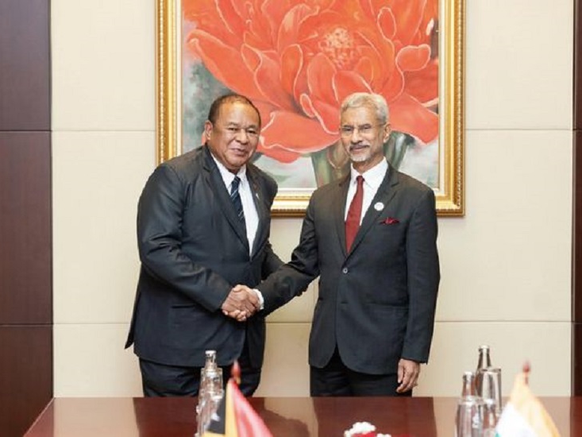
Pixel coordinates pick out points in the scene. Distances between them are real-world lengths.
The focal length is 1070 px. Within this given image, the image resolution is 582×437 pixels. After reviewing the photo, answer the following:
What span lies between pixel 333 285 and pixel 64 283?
153cm

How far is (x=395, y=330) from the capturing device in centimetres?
416

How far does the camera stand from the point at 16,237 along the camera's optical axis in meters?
5.07

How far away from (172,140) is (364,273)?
1.34 meters

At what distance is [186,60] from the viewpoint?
505cm

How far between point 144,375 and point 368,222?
107 cm

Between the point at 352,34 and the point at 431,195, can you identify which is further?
the point at 352,34

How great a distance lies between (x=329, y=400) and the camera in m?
3.21

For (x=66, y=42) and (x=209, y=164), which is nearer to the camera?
(x=209, y=164)

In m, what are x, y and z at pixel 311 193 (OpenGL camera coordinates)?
(0.10, 0.12, -5.07)

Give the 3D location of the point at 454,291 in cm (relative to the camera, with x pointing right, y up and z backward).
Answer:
(79, -35, -516)

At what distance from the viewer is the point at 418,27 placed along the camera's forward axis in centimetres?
509

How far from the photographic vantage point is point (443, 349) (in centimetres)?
517

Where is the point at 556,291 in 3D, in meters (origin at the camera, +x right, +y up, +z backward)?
(1.29, -0.35, -5.18)

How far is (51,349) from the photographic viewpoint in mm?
5132

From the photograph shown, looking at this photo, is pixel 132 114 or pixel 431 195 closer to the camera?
pixel 431 195

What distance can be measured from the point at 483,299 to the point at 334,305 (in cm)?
122

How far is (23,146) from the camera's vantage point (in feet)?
16.6

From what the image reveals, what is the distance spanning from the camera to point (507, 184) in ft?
16.9

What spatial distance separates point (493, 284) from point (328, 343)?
131 cm

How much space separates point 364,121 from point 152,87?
132cm
